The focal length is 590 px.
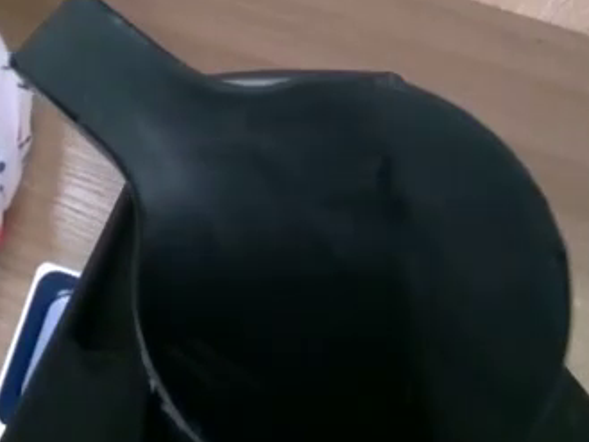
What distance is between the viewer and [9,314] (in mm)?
385

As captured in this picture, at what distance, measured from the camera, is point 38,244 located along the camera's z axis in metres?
0.40

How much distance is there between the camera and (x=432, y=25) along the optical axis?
51.3 cm

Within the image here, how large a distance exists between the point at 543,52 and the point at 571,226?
0.15 m

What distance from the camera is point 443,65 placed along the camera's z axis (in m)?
0.50

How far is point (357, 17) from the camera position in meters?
0.51

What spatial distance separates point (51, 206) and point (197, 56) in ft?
0.56

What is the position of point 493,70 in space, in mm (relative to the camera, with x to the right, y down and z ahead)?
(163, -126, 505)

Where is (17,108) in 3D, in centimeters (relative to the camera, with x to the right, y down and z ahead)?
(-18.8, -7.7, 37.1)

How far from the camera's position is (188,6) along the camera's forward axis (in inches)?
19.18

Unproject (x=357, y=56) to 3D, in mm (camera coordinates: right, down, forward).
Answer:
(51, -138, 492)

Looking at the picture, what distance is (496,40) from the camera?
1.694 ft

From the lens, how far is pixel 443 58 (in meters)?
0.50

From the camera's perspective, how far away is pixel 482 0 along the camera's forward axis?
20.09 inches
